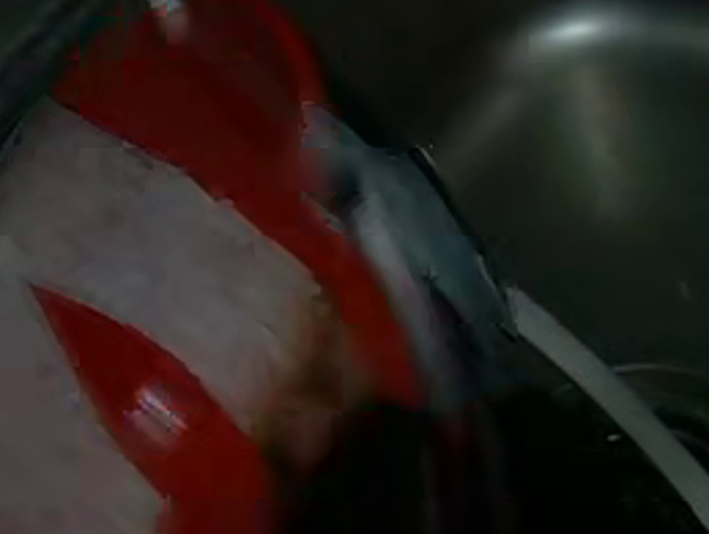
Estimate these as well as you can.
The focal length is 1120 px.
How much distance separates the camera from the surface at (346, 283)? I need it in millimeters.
104 mm
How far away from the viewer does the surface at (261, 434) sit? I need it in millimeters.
104 mm
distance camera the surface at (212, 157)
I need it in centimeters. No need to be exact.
12 cm
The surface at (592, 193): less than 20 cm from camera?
No
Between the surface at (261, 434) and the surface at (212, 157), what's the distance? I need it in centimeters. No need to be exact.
3 cm
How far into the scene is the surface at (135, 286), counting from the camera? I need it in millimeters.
115 mm
